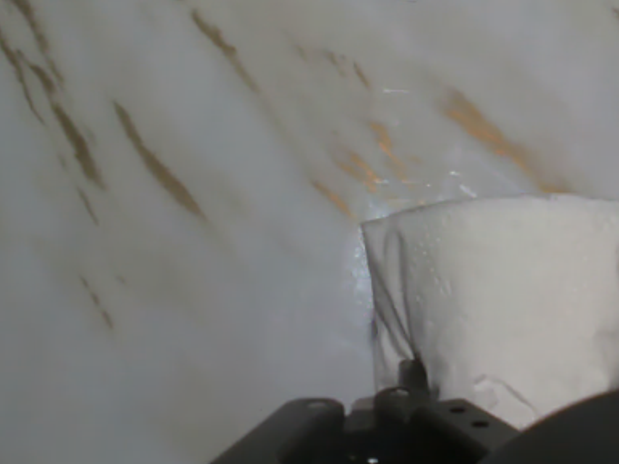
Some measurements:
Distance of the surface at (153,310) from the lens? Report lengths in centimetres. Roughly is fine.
34 cm

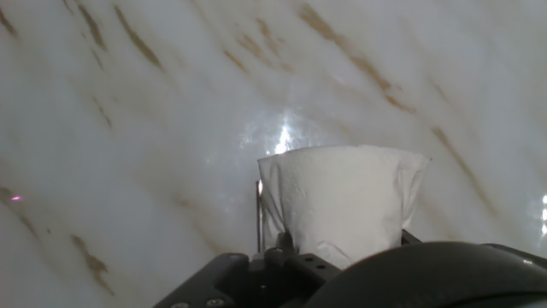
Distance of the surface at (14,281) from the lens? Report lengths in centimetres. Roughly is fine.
29 cm

